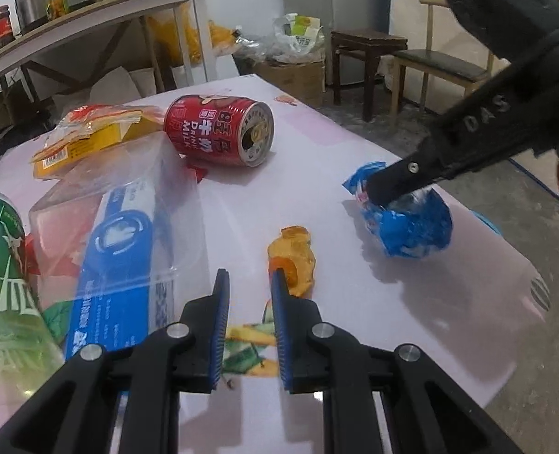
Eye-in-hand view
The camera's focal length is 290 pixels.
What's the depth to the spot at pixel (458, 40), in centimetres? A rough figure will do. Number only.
106

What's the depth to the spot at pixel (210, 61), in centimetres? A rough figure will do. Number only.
70

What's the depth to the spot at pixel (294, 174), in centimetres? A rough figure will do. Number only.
25

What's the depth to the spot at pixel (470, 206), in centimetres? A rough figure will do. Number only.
89

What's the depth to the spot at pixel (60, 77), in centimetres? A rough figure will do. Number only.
110

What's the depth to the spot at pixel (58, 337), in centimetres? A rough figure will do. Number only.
13

